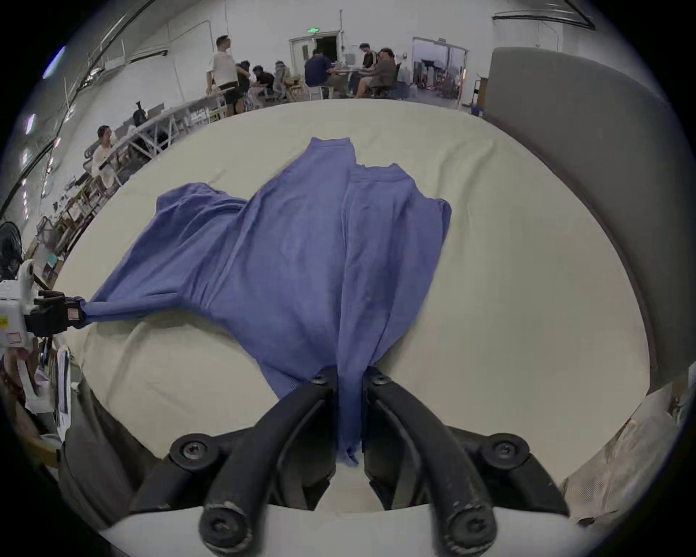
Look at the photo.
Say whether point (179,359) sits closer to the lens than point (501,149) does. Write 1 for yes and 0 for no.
1

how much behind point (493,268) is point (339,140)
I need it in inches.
6.6

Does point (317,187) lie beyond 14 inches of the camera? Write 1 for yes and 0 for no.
0

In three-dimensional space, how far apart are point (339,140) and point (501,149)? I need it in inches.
20.2

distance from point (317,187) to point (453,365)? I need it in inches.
8.2

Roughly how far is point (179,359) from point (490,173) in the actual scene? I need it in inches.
21.8

